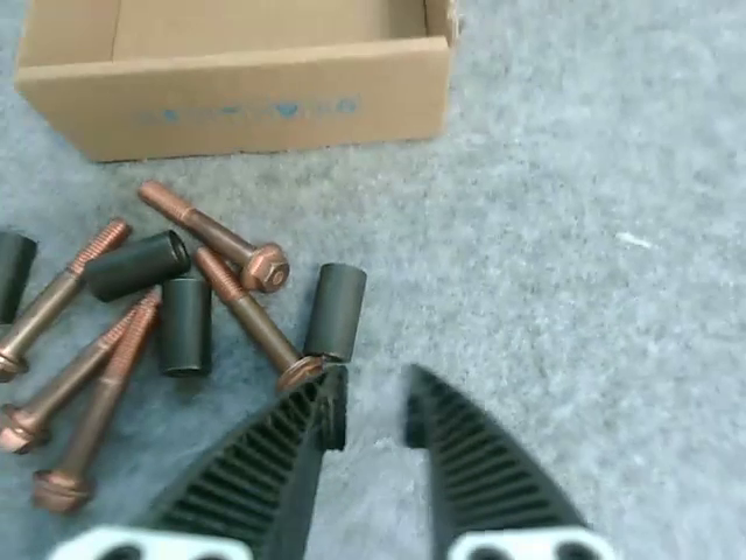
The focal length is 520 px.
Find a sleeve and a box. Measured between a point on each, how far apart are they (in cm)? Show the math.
Sleeve: pixel (337, 310), depth ≈ 18.7 cm
Box: pixel (234, 96), depth ≈ 18.9 cm
Difference in the image plane ≈ 8.5 cm
Depth difference = 18.9 − 18.7 = 0.2 cm
Straight-line distance = √(difference in the image plane² + depth difference²) = √(8.5² + 0.2²) = 8.5 cm
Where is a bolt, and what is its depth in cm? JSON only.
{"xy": [251, 317], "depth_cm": 19.4}
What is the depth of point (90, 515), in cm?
18.3
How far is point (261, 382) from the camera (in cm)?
19.4
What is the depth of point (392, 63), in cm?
17.8
